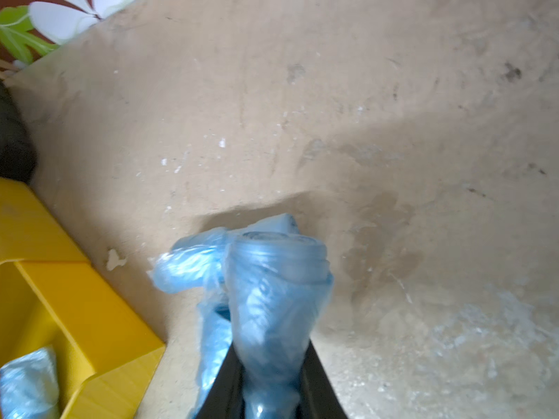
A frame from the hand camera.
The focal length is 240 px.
I'm trying to tell which is farther from the camera, point x=85, y=140 or point x=215, y=338. Return JSON.
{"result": "point x=85, y=140"}
Does point x=1, y=271 lie farther from the camera than point x=405, y=165? Return JSON.
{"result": true}
Along the viewing direction, how far away is point x=147, y=77 (millimetres)? Roughly is fine. Return JSON.
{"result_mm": 272}
Depth-wise, point x=125, y=187 or point x=507, y=141: which comes first? Return JSON.
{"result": "point x=507, y=141"}
What is the Euclidean distance between point x=1, y=271 and point x=147, y=77 (millimetres)? Roughly is fine. Return JSON.
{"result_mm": 226}
